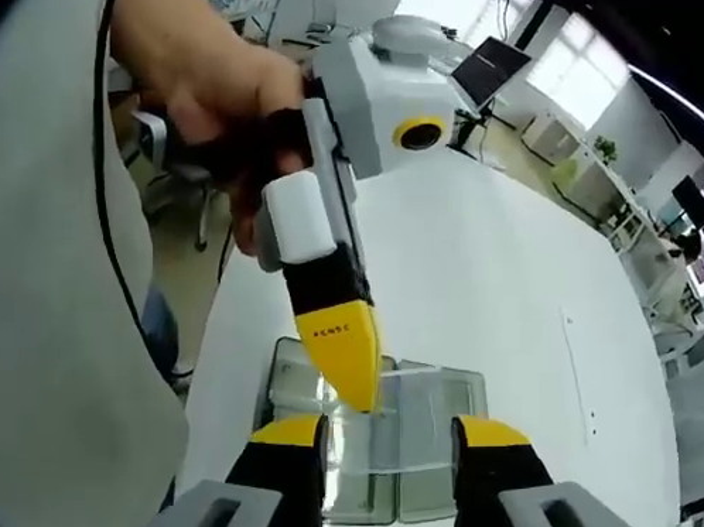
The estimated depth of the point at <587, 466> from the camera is 28.1 cm.
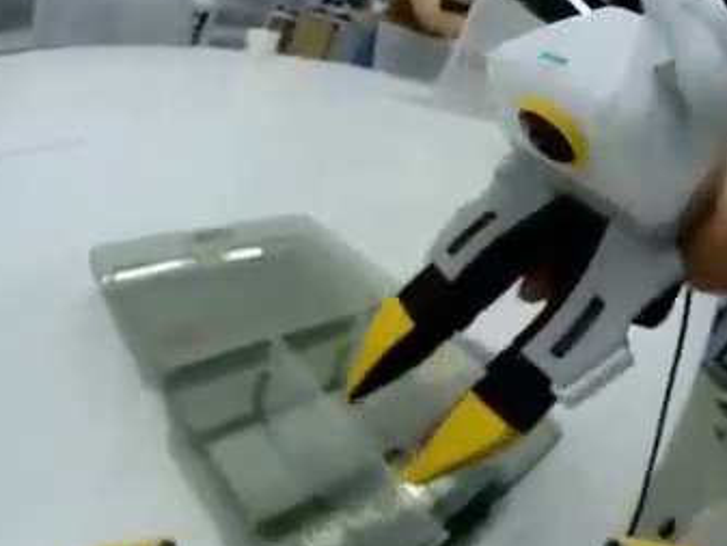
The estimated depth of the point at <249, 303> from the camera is 26.9 cm.
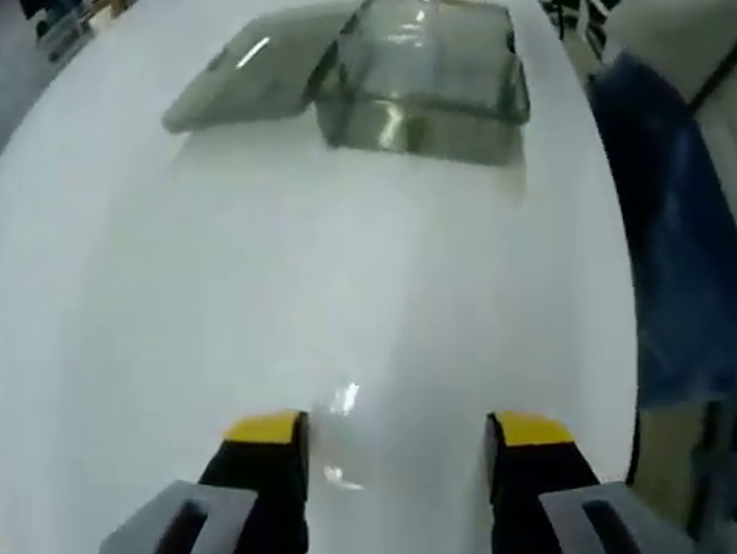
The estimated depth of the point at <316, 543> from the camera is 11.4 cm.
